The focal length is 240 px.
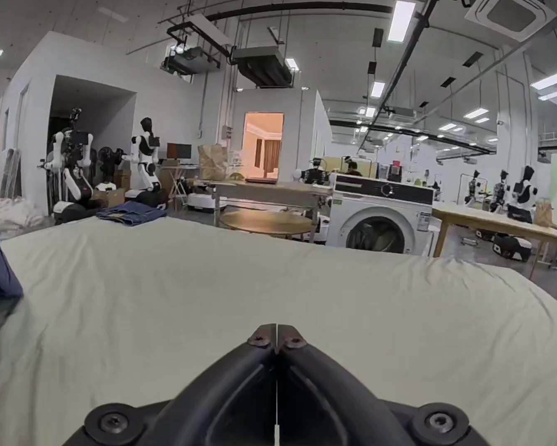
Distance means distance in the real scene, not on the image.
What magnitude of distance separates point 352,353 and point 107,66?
5362mm

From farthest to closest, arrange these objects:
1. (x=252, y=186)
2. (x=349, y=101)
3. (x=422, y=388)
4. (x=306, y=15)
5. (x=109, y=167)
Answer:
1. (x=349, y=101)
2. (x=306, y=15)
3. (x=109, y=167)
4. (x=252, y=186)
5. (x=422, y=388)

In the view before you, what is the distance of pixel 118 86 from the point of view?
135.06 inches

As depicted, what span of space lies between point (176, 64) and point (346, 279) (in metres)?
6.33

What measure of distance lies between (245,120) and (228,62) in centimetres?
173.5

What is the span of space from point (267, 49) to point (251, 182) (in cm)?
446.5

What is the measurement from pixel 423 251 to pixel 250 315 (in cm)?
118.2

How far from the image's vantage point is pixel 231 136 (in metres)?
6.33

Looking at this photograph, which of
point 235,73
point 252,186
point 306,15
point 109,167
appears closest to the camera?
point 252,186

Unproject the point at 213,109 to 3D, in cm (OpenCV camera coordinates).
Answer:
(-173.9, -303.7, 568.3)

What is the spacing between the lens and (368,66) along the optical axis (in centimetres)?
636.8

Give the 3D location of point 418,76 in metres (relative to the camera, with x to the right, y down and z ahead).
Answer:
(4.853, -5.038, 6.172)

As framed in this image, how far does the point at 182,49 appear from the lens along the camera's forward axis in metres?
4.38

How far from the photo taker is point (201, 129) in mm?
5827

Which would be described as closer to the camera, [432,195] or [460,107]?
[432,195]

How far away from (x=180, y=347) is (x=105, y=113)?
19.576ft

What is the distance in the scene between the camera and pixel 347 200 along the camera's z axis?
4.112 feet

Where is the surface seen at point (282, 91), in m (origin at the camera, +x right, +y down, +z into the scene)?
(0.104, -3.618, 5.833)

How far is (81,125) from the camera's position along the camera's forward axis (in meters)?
4.16

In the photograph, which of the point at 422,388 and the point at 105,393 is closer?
the point at 105,393

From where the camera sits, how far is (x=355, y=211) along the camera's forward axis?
1255 millimetres

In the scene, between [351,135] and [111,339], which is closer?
[111,339]

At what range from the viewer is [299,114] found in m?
5.89
